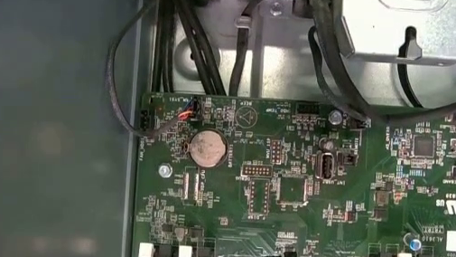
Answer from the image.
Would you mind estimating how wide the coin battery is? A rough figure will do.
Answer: 20 millimeters
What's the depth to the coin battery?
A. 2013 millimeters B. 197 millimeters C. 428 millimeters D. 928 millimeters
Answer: B. 197 millimeters
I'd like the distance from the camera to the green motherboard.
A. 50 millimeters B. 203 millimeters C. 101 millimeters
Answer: B. 203 millimeters
